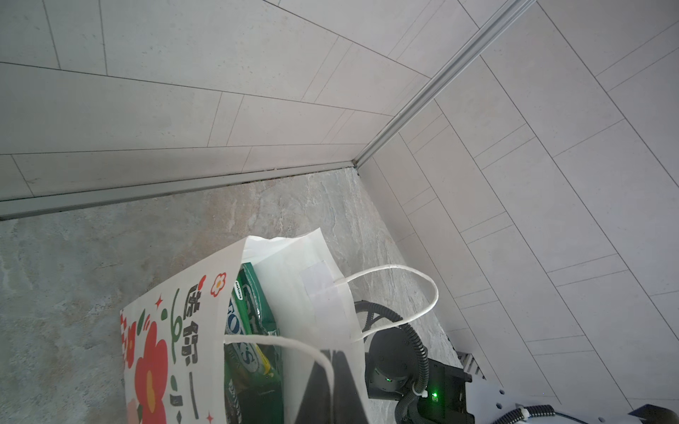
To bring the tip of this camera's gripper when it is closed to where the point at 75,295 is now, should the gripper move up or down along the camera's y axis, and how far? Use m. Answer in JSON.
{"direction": "down", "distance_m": 0.039}

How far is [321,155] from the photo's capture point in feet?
2.478

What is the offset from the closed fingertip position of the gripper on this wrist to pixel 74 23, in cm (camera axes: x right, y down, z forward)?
(-25.5, -24.1, 14.4)

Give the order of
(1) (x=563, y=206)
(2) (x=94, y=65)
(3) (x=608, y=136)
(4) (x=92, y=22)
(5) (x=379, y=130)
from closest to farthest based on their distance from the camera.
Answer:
(4) (x=92, y=22), (2) (x=94, y=65), (3) (x=608, y=136), (1) (x=563, y=206), (5) (x=379, y=130)

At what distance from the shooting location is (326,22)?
366 millimetres

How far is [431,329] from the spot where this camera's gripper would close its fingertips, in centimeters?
78.3

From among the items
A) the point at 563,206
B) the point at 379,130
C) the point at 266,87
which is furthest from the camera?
the point at 379,130

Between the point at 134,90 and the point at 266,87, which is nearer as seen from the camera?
the point at 134,90

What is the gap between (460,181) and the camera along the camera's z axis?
70.2cm

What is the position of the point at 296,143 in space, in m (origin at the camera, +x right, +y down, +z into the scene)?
(-0.087, -0.196, 0.614)

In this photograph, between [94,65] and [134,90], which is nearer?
[94,65]

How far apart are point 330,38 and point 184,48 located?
223 millimetres

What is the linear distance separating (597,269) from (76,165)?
1.050 metres

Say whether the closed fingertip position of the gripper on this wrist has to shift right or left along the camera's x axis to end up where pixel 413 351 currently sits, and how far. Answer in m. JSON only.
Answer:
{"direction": "right", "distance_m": 0.111}

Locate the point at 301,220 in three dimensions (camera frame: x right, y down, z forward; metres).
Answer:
(-0.073, -0.010, 0.622)

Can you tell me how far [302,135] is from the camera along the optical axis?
59.8 cm

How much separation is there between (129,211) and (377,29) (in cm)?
52.6

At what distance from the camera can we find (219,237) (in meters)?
0.472

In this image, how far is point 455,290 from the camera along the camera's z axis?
781 mm

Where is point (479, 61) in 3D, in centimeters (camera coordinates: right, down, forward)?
(38.8, -39.5, 61.2)

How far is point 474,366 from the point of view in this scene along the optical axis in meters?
0.784

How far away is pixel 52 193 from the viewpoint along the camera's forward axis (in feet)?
1.178

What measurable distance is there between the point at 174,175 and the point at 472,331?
936mm

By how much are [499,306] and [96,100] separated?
0.977 m

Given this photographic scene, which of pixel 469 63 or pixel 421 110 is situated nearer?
pixel 469 63

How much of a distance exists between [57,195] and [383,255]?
0.734m

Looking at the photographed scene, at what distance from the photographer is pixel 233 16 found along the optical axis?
0.985 feet
